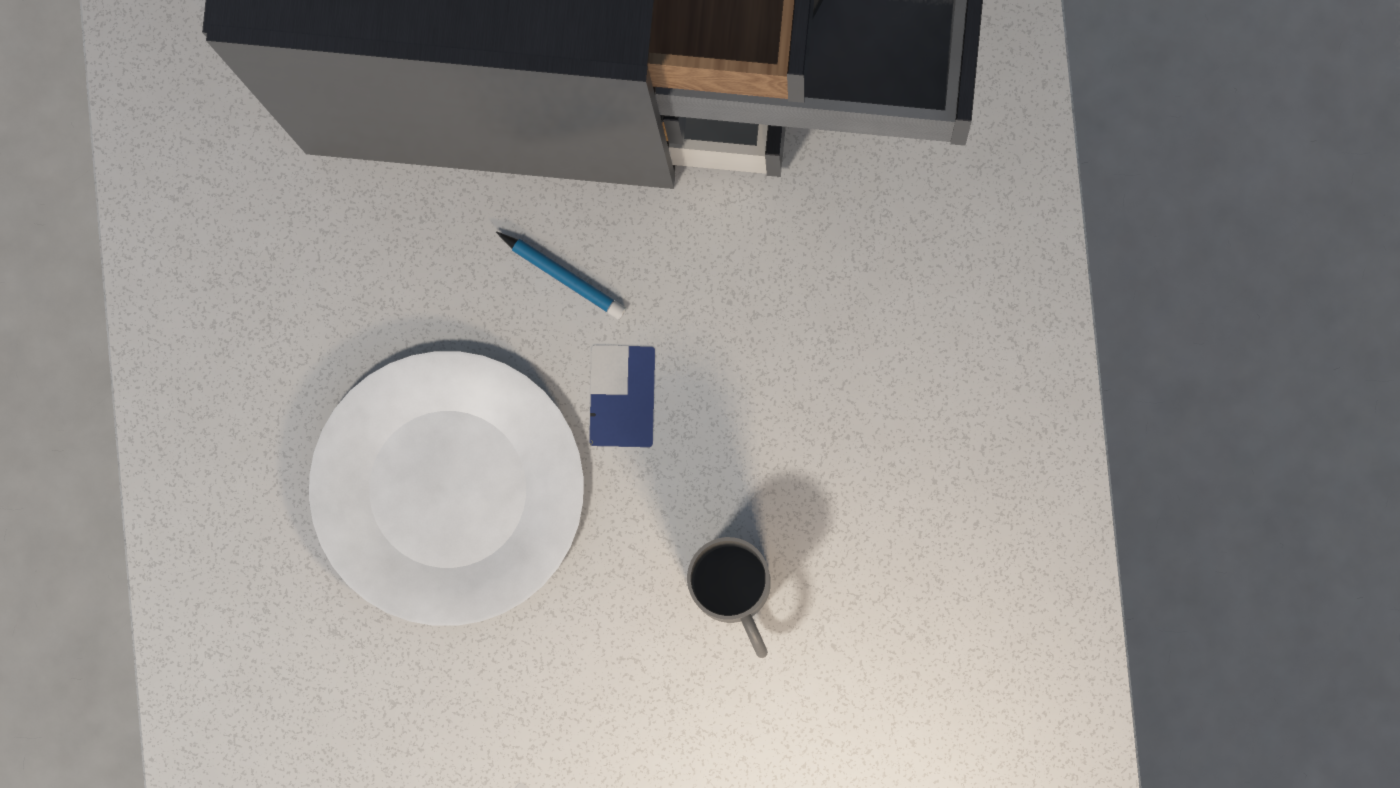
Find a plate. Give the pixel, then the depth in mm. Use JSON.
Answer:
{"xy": [446, 488], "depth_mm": 3864}

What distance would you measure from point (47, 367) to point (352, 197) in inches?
29.47

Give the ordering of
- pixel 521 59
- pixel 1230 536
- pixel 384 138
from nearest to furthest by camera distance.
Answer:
1. pixel 521 59
2. pixel 384 138
3. pixel 1230 536

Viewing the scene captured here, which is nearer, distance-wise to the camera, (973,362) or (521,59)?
(521,59)

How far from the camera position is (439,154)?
3799 mm

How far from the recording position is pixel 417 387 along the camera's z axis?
12.675 ft

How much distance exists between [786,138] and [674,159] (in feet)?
0.358

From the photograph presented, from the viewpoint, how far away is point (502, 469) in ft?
12.678

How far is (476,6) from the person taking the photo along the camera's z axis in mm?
3251

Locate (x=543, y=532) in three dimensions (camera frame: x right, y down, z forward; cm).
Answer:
(-13.2, 11.7, 385.1)

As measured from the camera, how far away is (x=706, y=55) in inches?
133.86

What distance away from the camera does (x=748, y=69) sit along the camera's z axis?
3.284 m

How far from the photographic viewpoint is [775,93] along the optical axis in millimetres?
3376

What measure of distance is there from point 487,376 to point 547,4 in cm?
66.7

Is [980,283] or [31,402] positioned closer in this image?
[980,283]

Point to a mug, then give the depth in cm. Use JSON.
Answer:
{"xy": [731, 584], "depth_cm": 385.2}

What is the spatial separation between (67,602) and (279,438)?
715 millimetres

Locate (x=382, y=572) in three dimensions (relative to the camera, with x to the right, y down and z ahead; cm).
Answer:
(-26.9, 15.1, 385.2)

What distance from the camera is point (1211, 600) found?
448.7 centimetres
